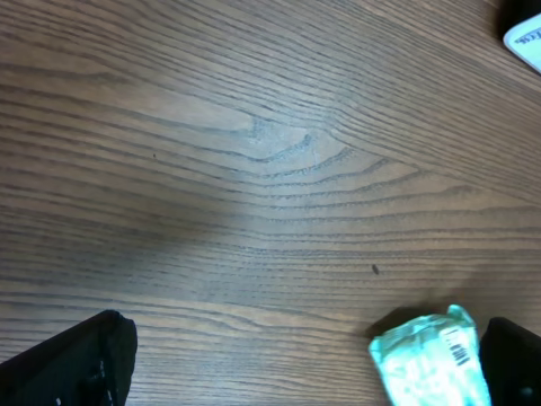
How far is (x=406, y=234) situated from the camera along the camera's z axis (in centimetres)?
27.5

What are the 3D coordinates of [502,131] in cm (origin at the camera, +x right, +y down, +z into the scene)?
(19.0, -5.9, 28.3)

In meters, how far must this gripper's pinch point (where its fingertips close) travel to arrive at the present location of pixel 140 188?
0.157

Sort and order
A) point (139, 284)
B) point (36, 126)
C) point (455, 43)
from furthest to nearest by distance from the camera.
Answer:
1. point (455, 43)
2. point (139, 284)
3. point (36, 126)

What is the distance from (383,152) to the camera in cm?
25.8

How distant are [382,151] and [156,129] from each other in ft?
0.498

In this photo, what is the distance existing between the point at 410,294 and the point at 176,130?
0.707ft

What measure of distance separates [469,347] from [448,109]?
0.176 metres

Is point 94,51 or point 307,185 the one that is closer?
point 94,51

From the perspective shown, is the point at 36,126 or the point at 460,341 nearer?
the point at 36,126

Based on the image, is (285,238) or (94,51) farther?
(285,238)

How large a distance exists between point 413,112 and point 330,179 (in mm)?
80

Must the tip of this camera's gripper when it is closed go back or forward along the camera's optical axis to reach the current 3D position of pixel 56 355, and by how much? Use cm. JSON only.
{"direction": "back", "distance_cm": 2.1}

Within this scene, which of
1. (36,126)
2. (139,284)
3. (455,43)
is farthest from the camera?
(455,43)

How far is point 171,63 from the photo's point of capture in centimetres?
21.3

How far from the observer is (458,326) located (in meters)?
0.252

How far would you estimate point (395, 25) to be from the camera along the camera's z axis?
244mm

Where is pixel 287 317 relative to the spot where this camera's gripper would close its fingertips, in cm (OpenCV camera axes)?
(0.5, 4.7, 16.6)

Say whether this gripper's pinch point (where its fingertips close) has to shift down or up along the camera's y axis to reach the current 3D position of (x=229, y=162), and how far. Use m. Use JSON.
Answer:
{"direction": "up", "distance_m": 0.059}

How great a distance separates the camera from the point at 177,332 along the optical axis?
0.242 m

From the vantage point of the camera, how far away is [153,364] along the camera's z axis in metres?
0.241

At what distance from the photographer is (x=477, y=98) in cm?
27.1

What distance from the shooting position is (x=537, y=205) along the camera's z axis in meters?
0.308

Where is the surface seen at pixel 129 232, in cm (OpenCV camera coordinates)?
(-8.3, 1.8, 22.3)

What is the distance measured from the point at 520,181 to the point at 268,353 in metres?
0.254

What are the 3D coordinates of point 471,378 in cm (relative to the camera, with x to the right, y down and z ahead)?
(14.5, 12.7, 25.0)

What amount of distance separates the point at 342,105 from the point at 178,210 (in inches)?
4.97
